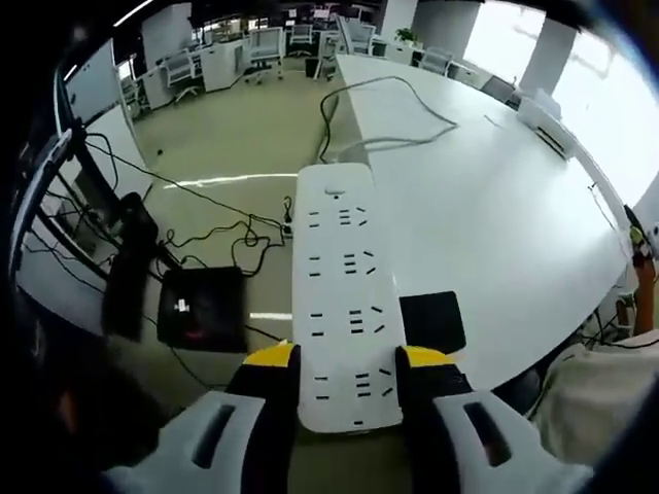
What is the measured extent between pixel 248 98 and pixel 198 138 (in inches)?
37.06

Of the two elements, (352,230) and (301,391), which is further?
(352,230)

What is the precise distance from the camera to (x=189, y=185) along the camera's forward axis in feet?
3.77

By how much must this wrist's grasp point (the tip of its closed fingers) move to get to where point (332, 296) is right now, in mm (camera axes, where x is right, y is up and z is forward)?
(-5, 17, 16)

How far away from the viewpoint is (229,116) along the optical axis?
65.97 inches

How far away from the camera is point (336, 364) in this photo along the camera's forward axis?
0.383 feet

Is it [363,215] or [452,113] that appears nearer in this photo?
[363,215]

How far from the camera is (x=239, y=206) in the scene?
1.10 metres

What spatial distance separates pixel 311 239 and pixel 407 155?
18.6cm

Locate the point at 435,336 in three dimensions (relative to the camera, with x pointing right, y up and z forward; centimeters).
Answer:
(6.8, -6.7, 14.2)

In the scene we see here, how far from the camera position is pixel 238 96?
6.526 feet

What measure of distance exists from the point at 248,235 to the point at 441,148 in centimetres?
97.1

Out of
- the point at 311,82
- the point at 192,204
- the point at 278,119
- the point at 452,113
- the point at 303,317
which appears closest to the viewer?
the point at 303,317

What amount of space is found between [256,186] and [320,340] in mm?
1254

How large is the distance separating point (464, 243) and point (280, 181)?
121.5 centimetres

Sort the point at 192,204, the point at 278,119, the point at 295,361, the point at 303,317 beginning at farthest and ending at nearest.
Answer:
the point at 278,119, the point at 192,204, the point at 303,317, the point at 295,361

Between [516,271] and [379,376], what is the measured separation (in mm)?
201

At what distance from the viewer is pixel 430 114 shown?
0.37 meters

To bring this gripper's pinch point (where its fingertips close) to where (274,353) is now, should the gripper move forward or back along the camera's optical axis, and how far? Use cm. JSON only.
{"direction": "back", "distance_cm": 2.9}

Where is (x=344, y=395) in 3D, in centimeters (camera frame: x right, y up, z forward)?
(0.0, -8.8, 10.6)

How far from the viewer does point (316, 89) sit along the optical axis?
7.240ft

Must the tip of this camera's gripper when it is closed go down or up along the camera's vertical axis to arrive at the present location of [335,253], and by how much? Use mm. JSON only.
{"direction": "up", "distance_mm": 45}

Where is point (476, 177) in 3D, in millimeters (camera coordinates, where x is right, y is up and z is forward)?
(198, 103, 269)

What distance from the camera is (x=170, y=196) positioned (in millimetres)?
1089

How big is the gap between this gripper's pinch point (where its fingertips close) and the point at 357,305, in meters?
0.02

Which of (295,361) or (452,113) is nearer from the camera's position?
(295,361)

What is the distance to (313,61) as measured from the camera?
236.6cm
